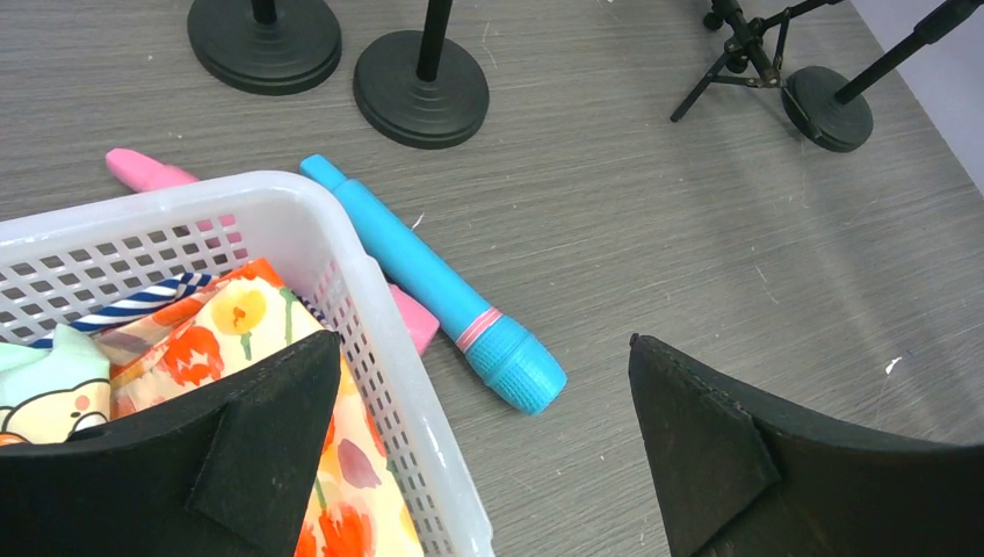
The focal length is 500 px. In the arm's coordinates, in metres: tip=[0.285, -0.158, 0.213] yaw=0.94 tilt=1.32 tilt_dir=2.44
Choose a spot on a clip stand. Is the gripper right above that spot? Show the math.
Clip stand: at (421, 103)
Going straight down, the gripper lands at: (432, 401)
Error right in the picture ≈ -0.008 m
Error up in the picture ≈ 0.247 m
Picture right, in the arm's axes = (cos(yaw), sin(yaw)) = (cos(0.94), sin(0.94)) = (0.590, 0.808)
Picture up, in the arm's axes = (-sin(yaw), cos(yaw)) = (-0.808, 0.590)
Move = error right · picture right + error up · picture up = -0.008 · (0.590, 0.808) + 0.247 · (-0.808, 0.590) = (-0.204, 0.139) m
New position = tip + move = (0.285, -0.158) + (-0.204, 0.139) = (0.081, -0.019) m
Length of the move = √((-0.204)² + 0.139²) = 0.247 m
Lined up (within 0.02 m)? 0.247 ≥ 0.02, so no
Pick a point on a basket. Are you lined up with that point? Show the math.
Basket: at (84, 254)
Going straight down, the gripper lands at: (432, 401)
Error right in the picture ≈ -0.164 m
Error up in the picture ≈ 0.062 m
Picture right, in the arm's axes = (cos(yaw), sin(yaw)) = (cos(0.94), sin(0.94)) = (0.590, 0.808)
Picture up, in the arm's axes = (-sin(yaw), cos(yaw)) = (-0.808, 0.590)
Move = error right · picture right + error up · picture up = -0.164 · (0.590, 0.808) + 0.062 · (-0.808, 0.590) = (-0.147, -0.096) m
New position = tip + move = (0.285, -0.158) + (-0.147, -0.096) = (0.138, -0.254) m
Length of the move = √((-0.147)² + (-0.096)²) = 0.176 m
Lined up (within 0.02 m)? 0.176 ≥ 0.02, so no
